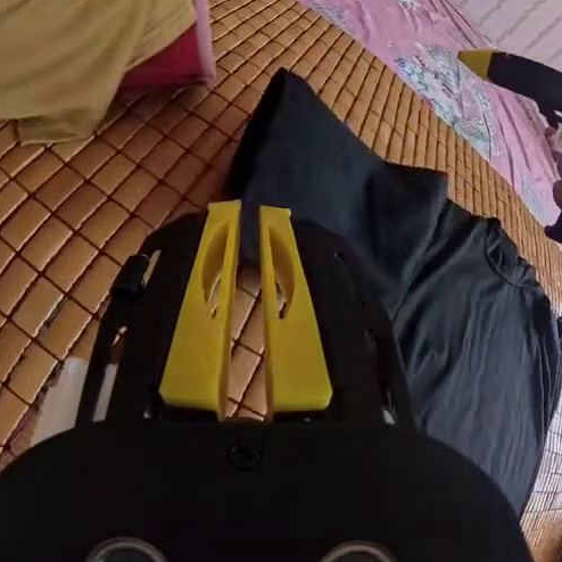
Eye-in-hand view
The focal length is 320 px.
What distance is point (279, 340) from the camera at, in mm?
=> 78
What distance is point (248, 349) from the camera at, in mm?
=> 259
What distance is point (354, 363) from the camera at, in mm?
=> 75
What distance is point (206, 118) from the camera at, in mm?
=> 287
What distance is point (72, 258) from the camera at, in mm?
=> 211
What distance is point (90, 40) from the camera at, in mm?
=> 149
